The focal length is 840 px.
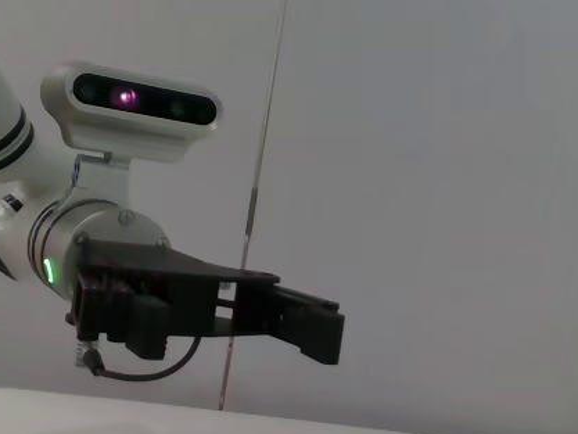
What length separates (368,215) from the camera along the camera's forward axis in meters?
0.78

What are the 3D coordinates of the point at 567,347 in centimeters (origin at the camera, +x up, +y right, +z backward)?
(-12.6, 27.1, -83.0)

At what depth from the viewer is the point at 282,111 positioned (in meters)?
0.75

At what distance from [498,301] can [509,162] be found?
134 millimetres

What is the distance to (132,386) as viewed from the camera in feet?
2.56

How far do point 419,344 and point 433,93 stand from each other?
0.24 metres

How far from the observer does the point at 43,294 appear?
748mm

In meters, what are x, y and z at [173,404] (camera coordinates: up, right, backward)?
(-0.172, -0.106, -0.783)

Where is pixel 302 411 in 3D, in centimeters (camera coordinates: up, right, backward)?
(-18.4, 1.3, -80.7)

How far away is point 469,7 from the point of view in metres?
0.76

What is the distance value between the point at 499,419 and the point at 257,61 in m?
0.42

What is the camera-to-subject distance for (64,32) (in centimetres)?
71.5

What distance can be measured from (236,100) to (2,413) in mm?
323

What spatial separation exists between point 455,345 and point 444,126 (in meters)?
0.21

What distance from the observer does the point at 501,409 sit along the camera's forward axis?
0.83 metres

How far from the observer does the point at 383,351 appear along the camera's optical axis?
0.81 m

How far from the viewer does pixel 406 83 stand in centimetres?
76.2

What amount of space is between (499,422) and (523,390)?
0.04 m
